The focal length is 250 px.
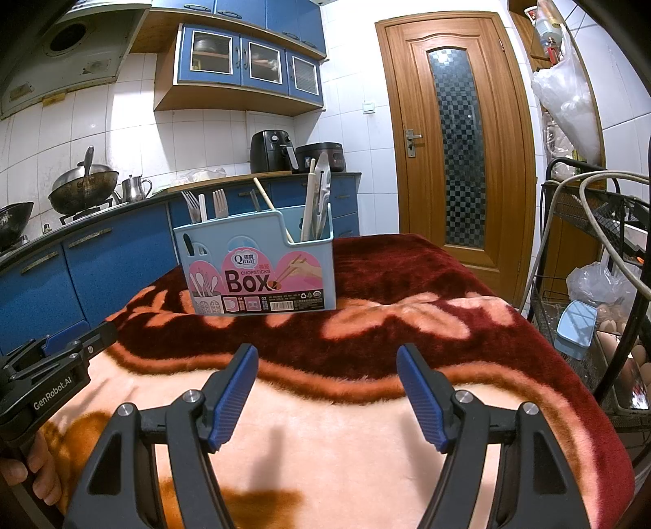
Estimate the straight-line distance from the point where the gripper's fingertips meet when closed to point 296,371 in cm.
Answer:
6.7

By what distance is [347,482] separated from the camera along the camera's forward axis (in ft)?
0.319

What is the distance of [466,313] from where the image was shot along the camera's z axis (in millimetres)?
228

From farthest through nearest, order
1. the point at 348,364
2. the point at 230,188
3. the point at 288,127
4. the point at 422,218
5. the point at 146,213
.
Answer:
the point at 288,127 > the point at 422,218 > the point at 230,188 > the point at 146,213 > the point at 348,364

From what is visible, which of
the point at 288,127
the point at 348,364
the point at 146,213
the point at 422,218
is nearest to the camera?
the point at 348,364

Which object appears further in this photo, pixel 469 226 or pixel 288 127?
pixel 288 127

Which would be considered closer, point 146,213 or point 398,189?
point 146,213

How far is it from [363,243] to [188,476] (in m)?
0.499

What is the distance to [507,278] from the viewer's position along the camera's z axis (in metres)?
1.212

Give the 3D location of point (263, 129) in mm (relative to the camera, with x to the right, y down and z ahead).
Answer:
(-432, -1045, 1441)

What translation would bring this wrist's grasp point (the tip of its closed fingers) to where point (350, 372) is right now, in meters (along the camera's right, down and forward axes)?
(0.017, 0.031, 0.048)

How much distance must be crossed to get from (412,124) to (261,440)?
161.0 centimetres

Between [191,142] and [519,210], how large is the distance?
6.113 ft

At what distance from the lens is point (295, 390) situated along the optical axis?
0.540 feet

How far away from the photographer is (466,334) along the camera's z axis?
0.645ft

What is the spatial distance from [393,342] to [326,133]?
174.9 cm

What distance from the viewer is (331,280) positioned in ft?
0.905

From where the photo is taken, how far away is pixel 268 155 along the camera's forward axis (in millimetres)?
1192

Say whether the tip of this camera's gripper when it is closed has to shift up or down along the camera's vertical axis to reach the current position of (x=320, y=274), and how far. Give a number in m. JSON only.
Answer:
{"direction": "up", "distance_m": 0.045}

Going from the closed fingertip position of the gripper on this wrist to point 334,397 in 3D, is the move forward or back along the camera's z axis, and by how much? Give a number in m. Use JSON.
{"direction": "forward", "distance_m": 0.026}

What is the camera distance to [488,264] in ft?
4.177

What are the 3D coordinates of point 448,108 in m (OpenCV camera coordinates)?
(0.711, -1.003, 1.055)

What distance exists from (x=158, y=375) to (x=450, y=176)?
60.62 inches

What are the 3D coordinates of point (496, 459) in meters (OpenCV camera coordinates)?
(0.095, 0.098, 0.086)

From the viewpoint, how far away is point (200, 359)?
202 millimetres

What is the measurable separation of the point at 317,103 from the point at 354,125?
0.307 m

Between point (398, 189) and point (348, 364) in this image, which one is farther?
point (398, 189)
